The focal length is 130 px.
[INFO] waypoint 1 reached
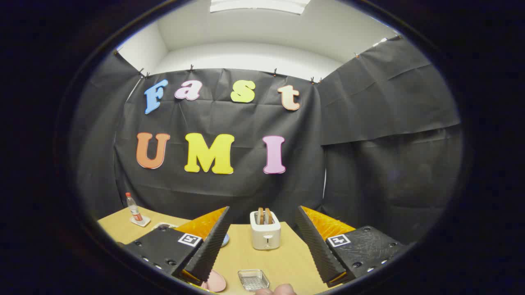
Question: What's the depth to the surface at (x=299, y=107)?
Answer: approximately 102.2 centimeters

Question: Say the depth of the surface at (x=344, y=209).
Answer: approximately 65.4 centimeters

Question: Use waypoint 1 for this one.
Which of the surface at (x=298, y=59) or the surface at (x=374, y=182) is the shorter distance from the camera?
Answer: the surface at (x=374, y=182)

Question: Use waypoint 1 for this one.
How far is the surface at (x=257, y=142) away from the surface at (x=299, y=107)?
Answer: approximately 49.4 centimeters

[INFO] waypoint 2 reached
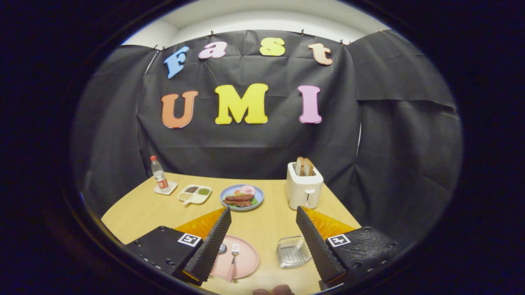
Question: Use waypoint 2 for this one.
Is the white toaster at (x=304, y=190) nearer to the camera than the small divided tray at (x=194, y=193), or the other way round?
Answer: the white toaster

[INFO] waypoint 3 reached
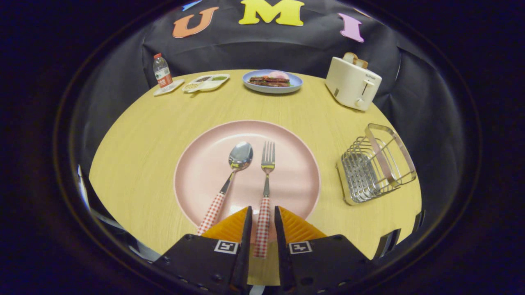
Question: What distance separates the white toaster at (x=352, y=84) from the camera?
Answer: approximately 27.1 centimeters

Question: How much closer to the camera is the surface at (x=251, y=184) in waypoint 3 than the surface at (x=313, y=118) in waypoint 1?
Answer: 80.7 centimeters

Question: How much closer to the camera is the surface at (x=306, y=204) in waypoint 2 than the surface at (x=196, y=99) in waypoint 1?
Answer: 40.2 centimeters

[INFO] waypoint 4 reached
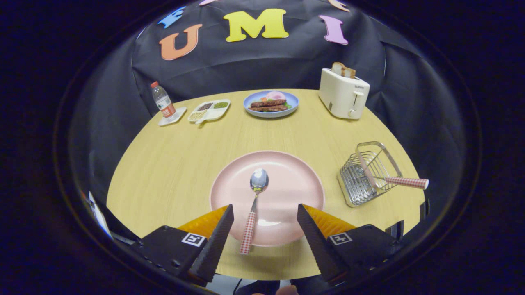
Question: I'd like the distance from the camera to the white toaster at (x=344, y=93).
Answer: approximately 32.1 centimeters

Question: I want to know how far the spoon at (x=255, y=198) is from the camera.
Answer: approximately 22.2 centimeters

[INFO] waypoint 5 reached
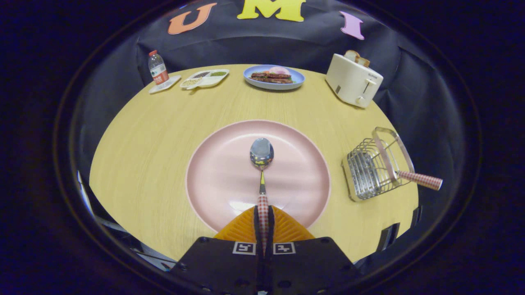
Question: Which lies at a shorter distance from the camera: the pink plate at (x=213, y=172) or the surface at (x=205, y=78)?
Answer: the pink plate at (x=213, y=172)

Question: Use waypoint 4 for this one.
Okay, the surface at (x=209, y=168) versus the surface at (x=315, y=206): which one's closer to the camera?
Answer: the surface at (x=315, y=206)

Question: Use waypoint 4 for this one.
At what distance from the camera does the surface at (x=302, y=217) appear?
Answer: approximately 12.2 centimeters

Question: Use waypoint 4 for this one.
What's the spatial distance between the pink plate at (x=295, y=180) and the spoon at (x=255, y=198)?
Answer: approximately 8.8 centimeters

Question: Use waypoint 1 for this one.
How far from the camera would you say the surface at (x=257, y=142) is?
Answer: approximately 93.3 centimeters

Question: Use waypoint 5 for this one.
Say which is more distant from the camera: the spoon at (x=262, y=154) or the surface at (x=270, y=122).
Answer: the surface at (x=270, y=122)

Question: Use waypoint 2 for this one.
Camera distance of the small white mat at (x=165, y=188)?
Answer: approximately 50.7 centimeters

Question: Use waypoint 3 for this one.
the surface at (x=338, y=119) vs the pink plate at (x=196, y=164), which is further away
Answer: the surface at (x=338, y=119)

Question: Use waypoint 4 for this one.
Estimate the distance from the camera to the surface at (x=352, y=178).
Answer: approximately 21.1 centimeters

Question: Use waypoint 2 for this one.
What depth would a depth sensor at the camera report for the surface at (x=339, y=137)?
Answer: approximately 83.0 centimeters

